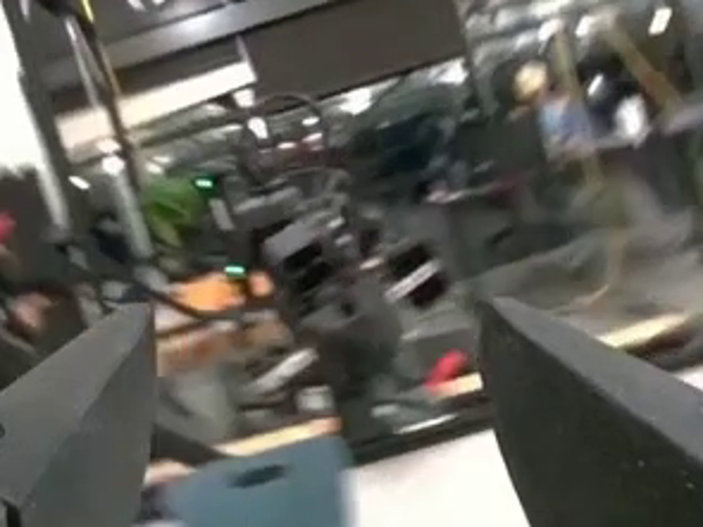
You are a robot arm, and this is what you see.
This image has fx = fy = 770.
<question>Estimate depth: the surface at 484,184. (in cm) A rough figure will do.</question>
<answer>460 centimetres</answer>
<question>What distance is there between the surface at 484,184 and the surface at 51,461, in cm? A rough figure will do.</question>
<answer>463 centimetres</answer>
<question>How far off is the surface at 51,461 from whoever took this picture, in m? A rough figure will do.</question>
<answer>0.06 metres</answer>
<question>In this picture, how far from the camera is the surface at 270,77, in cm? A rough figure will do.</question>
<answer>443 centimetres</answer>
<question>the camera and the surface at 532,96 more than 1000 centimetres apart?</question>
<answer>No</answer>
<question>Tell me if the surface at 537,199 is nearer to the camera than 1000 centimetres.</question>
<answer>Yes</answer>
